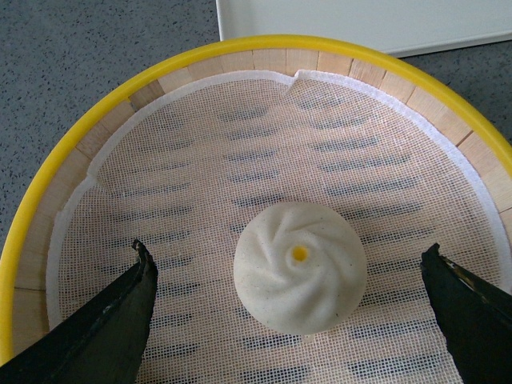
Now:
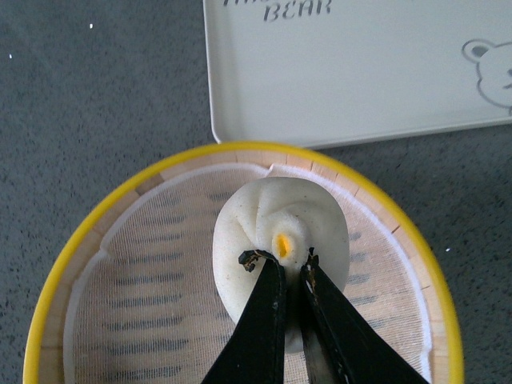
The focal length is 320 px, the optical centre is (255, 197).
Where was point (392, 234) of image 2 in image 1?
[458, 146]
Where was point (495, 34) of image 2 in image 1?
out of view
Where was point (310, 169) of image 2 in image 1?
[347, 73]
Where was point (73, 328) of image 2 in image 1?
[58, 269]
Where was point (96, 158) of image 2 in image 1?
[86, 87]
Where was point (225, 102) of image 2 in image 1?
[234, 18]
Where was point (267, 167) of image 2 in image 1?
[291, 75]
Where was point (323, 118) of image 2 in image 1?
[354, 32]
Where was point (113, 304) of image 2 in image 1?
[107, 243]
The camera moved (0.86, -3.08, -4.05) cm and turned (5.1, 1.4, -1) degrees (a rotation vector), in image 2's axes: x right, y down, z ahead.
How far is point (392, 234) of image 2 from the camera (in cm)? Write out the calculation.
Match in image 1: (458, 146)
Lens distortion: small
Without the rotation = (458, 146) rotated by (-5.1, -1.4, 1) degrees = (446, 179)
Disparity in y = 179 - 234 = -55 px
Pixels from centre = 179 - 197 = -18 px
Depth = (focal length * move down - pixels from centre * move ahead) / disparity = (320 * (-3.08) - (-18) * (-4.05)) / (-55) = (-985.6 - 72.9) / (-55) = -1058.5 / (-55) = 19.2 cm
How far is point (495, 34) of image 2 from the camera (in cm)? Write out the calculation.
Match in image 1: out of view, so can't triangulate
Depth by eye ~ 34.7 cm
